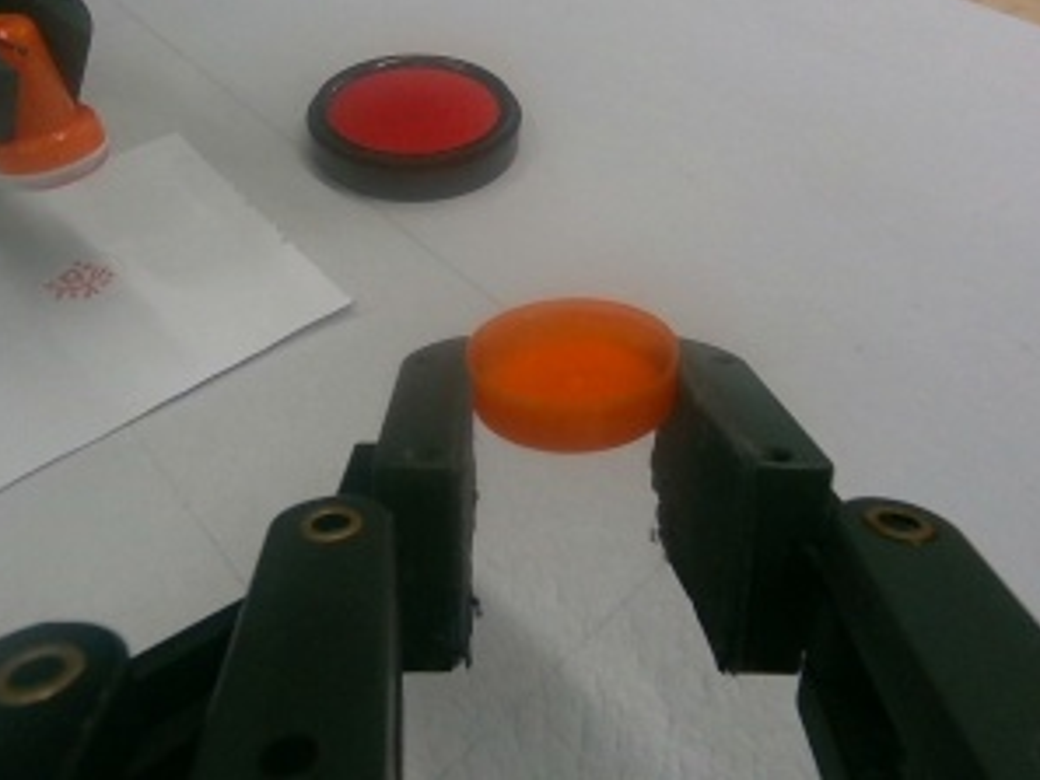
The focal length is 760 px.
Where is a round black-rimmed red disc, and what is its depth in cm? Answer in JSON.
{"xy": [414, 113], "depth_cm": 24.5}
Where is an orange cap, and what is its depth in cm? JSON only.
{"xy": [54, 148], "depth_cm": 16.9}
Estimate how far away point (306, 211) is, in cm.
22.8
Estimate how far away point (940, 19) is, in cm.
32.8
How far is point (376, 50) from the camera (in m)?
0.297
